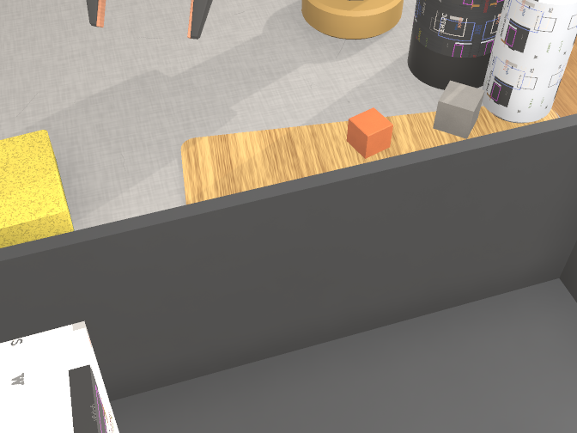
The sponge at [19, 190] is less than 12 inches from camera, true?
No.
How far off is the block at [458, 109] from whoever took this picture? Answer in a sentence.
The block at [458, 109] lies at roughly 26.5 inches from the camera.
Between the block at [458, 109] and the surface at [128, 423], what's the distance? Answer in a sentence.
The estimated distance from the surface at [128, 423] to the block at [458, 109] is 15.3 inches.
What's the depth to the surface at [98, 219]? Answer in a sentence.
In camera coordinates, the surface at [98, 219] has a depth of 24.7 inches.
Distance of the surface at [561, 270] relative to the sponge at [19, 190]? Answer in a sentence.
The segment joining the sponge at [19, 190] and the surface at [561, 270] has a length of 16.9 inches.
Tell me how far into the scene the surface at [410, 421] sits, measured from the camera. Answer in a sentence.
From the viewpoint of this photo, the surface at [410, 421] is 19.8 inches away.
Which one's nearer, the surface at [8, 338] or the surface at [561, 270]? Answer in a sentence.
Of the surface at [561, 270] and the surface at [8, 338], the one nearer the lens is the surface at [8, 338].
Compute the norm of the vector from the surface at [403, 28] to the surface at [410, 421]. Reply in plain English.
Straight-line distance, the surface at [403, 28] to the surface at [410, 421]: 18.0 inches.
